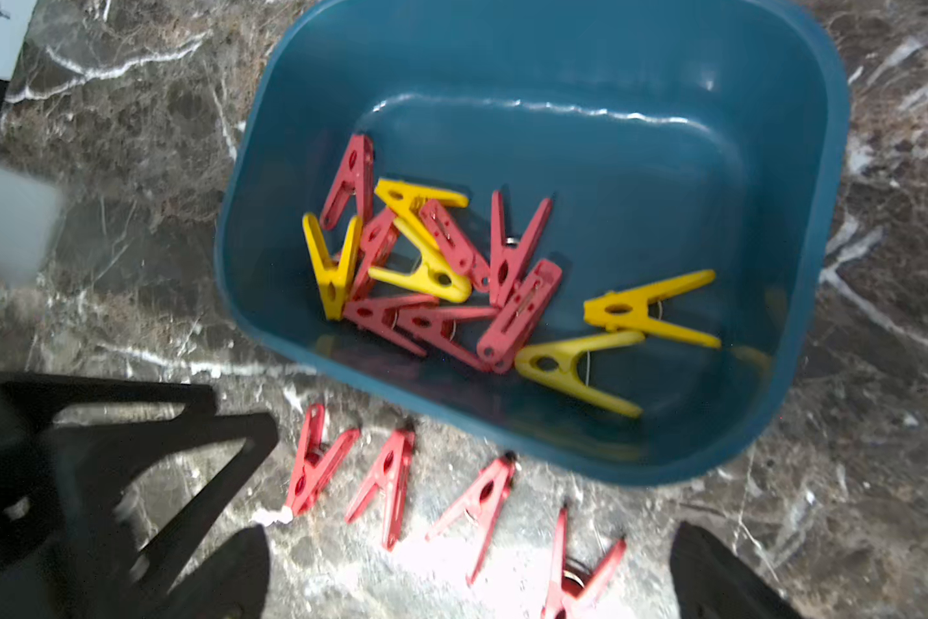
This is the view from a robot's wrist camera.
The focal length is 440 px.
> Would it be wrong to deny that the yellow clothespin near x=565, y=353 is to the right of the red clothespin near x=388, y=477, from the camera's perspective?
yes
> Should I advise someone starting from the yellow clothespin near x=565, y=353 to search to the right in the image for the red clothespin near x=388, y=477?
no
